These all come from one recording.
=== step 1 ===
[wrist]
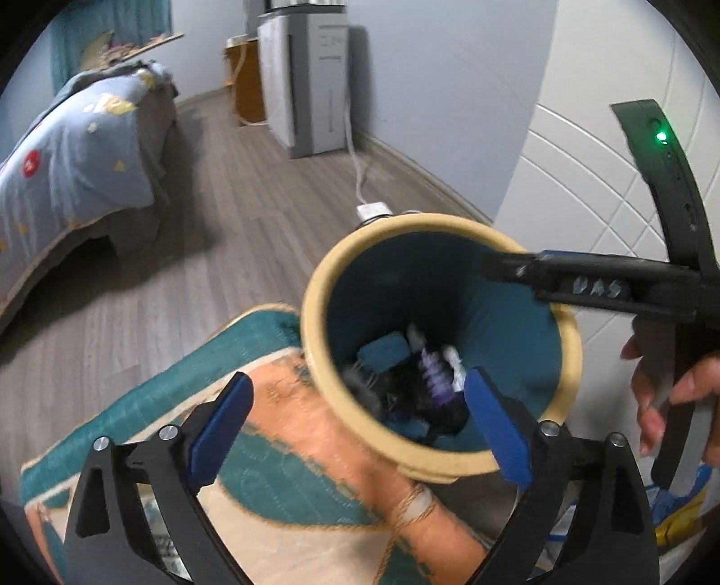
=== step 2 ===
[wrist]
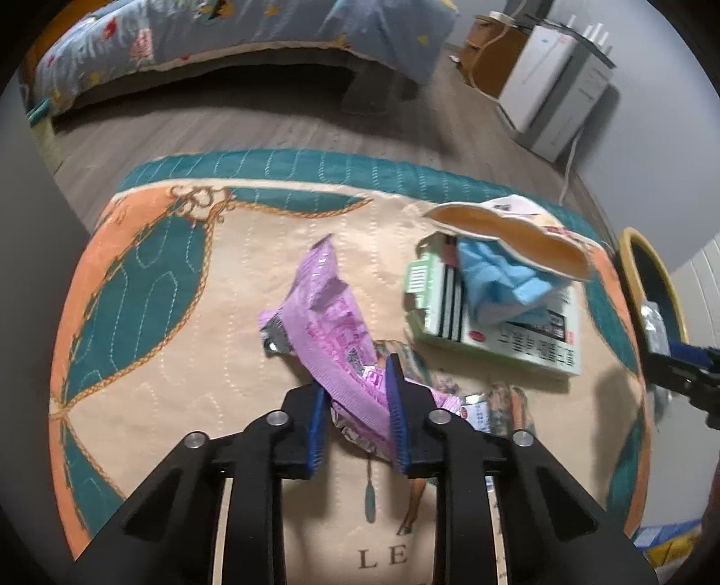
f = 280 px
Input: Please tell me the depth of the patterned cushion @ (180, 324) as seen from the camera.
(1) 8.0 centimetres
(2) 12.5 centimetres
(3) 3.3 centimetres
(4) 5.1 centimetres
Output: 2
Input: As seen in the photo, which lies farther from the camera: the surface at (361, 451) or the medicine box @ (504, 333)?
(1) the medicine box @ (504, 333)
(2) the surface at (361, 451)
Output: 1
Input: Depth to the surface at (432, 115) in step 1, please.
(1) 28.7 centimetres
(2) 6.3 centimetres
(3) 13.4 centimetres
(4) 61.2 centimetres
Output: 4
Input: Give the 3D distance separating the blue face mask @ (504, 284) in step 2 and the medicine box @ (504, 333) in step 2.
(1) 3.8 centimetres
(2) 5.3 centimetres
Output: 1
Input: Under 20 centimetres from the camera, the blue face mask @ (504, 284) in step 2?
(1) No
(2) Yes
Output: 2
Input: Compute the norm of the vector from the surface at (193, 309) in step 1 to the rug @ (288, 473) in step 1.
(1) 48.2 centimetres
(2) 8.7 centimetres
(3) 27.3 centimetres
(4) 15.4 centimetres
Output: 1
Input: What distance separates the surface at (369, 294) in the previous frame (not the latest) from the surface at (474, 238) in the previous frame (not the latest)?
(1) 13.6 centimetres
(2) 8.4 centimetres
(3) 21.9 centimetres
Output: 1
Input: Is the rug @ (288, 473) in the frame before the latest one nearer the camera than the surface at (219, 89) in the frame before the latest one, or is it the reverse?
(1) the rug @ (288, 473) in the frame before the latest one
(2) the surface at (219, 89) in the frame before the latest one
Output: 1
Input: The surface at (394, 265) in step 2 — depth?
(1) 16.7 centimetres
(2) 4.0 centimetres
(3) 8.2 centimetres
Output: 1
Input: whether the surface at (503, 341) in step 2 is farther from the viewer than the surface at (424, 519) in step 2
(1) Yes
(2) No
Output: 1
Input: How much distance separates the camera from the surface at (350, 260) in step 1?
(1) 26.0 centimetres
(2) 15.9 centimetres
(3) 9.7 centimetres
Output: 1
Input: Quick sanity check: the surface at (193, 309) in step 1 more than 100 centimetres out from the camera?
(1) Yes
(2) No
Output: 2
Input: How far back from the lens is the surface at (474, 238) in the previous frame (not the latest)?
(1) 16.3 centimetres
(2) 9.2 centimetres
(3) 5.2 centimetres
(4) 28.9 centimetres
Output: 4
